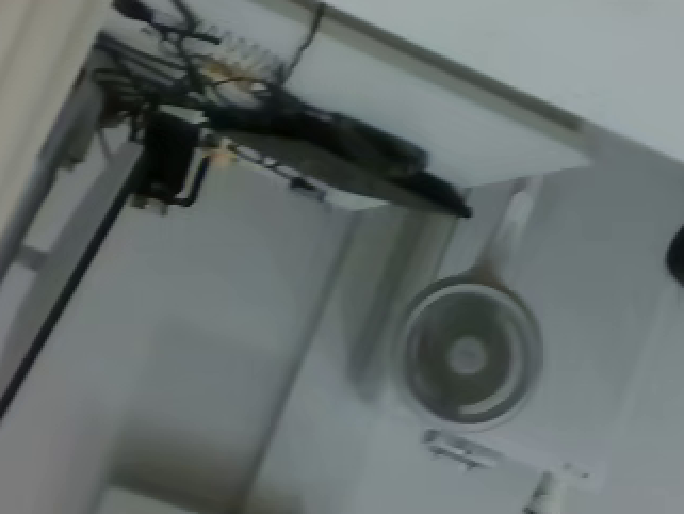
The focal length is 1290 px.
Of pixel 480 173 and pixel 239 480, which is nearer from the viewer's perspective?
pixel 480 173

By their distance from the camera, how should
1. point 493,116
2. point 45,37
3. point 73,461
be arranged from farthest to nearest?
point 73,461 → point 493,116 → point 45,37

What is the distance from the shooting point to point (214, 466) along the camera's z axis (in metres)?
2.196

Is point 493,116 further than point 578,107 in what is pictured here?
Yes

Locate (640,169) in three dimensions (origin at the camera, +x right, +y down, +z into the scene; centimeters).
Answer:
(50.5, -14.8, 217.7)

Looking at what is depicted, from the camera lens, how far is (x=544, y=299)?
7.038 feet

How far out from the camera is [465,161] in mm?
1342

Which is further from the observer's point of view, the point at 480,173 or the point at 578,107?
the point at 480,173

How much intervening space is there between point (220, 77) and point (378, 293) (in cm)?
86.5

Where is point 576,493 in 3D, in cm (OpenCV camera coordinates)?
(40.9, 41.4, 224.7)

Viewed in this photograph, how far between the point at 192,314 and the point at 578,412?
66.7cm

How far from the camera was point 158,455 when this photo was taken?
2.184 m

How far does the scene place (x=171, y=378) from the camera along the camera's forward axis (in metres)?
2.185

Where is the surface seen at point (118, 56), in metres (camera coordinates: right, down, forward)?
(-0.253, -0.228, 1.490)

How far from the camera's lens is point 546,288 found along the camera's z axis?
7.040 feet

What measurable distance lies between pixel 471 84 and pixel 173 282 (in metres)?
1.166

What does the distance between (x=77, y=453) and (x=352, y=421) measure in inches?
17.97

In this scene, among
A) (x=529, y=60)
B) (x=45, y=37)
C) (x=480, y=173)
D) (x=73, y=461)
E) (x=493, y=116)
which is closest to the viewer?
(x=529, y=60)

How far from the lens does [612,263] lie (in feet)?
7.102

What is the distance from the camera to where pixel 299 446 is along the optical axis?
2.179 meters

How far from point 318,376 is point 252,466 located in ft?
0.626

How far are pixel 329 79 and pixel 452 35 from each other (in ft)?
1.945

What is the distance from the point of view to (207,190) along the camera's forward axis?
7.132 ft
